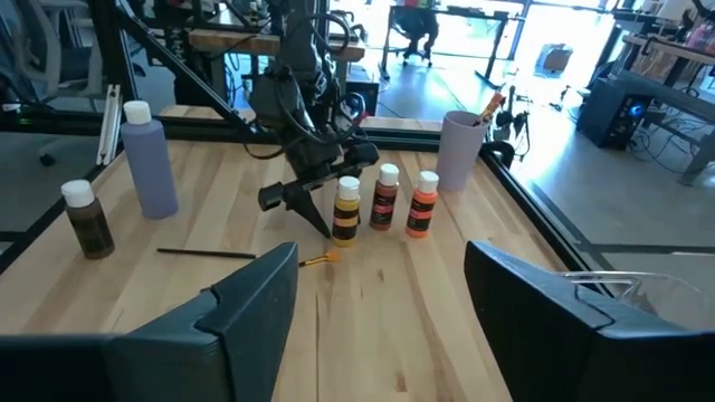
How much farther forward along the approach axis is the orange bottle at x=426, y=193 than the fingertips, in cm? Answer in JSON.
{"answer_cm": 38.0}
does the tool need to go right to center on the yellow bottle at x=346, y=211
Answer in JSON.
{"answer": false}
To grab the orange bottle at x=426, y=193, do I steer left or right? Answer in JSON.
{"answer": "right"}
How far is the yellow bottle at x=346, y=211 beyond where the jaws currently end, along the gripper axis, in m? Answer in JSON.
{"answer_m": 0.350}
